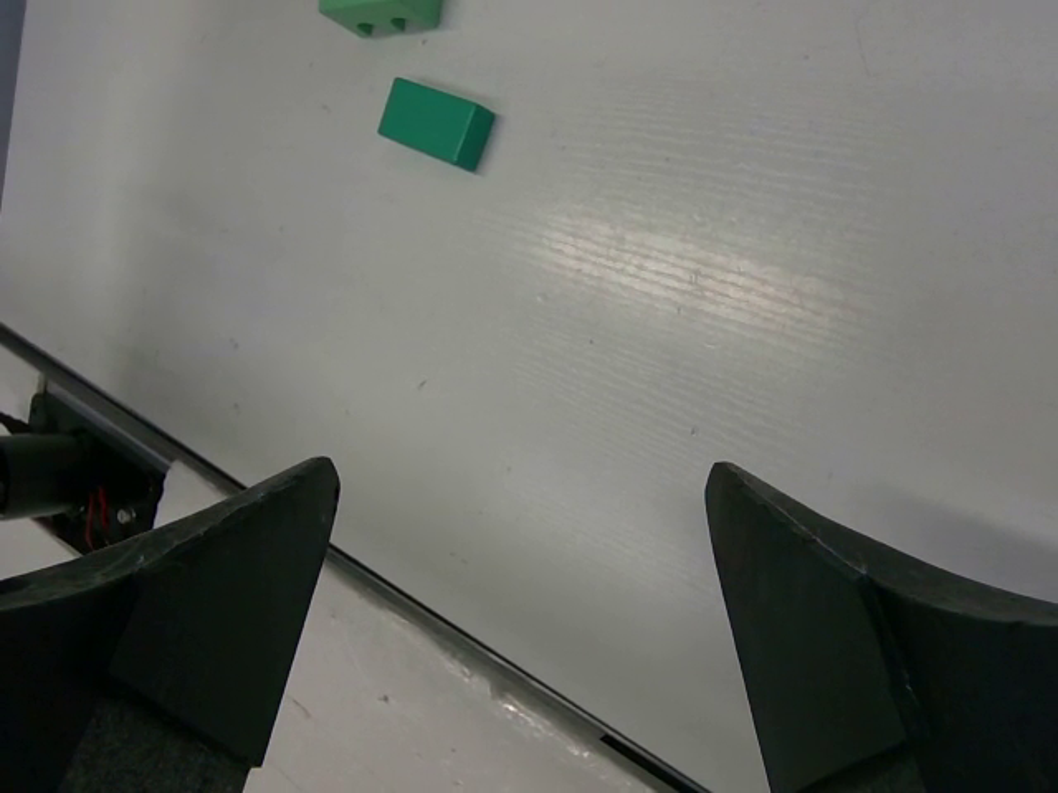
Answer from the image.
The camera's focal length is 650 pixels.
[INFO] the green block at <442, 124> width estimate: 3 cm
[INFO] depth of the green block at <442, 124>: 31 cm
